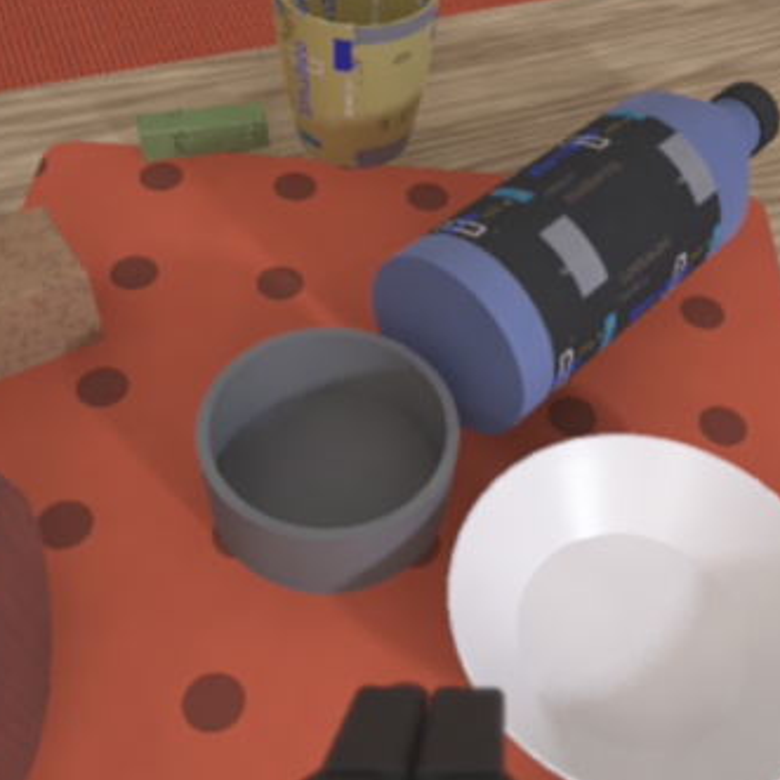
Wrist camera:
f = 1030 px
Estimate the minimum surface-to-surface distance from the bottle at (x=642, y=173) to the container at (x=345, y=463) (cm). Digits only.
0.9

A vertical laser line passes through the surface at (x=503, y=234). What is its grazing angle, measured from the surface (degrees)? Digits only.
87

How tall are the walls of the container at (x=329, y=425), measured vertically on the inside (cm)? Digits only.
3.0

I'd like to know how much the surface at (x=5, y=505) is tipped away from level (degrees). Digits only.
90

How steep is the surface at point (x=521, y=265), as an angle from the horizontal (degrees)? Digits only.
17

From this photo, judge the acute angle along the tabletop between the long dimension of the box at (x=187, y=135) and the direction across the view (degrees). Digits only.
14

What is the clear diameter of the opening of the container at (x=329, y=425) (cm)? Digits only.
7.4

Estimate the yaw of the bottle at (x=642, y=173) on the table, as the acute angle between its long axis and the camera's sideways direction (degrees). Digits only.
45

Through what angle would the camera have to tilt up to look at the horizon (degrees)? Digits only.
52

